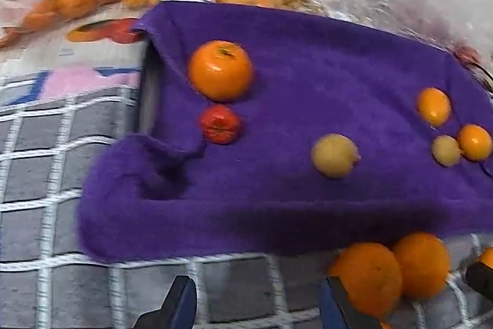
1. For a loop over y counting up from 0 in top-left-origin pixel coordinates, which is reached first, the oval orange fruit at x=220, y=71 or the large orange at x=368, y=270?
The oval orange fruit
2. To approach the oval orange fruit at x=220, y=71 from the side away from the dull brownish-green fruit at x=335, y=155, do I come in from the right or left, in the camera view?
Left
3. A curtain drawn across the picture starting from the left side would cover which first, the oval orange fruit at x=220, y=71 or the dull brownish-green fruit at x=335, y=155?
The oval orange fruit
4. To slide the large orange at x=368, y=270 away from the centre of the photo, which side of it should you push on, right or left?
Left
